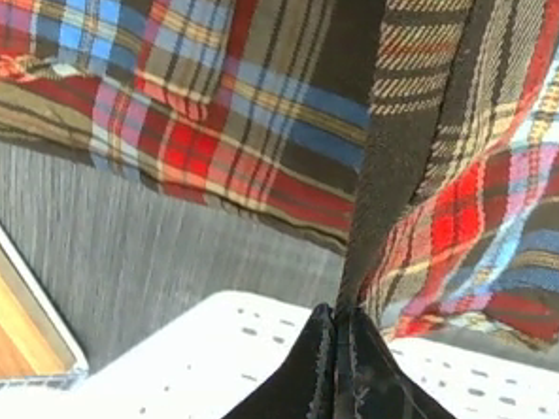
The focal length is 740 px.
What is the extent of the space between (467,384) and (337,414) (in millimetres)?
191

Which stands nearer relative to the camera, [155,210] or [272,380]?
[272,380]

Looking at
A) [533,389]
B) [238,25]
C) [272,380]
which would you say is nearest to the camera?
[272,380]

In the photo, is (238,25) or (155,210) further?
(155,210)

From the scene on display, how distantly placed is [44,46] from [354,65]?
10.6 centimetres

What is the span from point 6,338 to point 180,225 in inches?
4.62

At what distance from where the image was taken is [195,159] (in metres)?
0.268

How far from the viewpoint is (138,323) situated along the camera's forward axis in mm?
341

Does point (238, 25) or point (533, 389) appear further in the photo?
point (533, 389)

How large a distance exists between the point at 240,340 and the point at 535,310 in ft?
0.370

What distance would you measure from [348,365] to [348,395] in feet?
0.040

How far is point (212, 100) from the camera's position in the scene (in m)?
0.248

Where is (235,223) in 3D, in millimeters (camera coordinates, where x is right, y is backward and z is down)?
(-16, -290, 6)

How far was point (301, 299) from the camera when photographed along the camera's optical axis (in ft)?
0.983

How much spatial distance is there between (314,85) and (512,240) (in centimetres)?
8.0

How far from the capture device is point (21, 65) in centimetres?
26.9

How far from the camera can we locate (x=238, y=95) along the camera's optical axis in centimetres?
24.5

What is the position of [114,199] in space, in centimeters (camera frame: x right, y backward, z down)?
(-6.5, -30.4, -0.4)

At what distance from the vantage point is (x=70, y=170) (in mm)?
303

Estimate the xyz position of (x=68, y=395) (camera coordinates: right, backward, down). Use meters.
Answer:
(-0.063, -0.229, 0.056)

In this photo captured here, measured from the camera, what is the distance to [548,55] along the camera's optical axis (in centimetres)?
18.8

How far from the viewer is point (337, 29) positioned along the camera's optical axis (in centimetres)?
22.3

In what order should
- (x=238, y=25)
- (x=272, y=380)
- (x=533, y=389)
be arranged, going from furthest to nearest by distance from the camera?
1. (x=533, y=389)
2. (x=238, y=25)
3. (x=272, y=380)
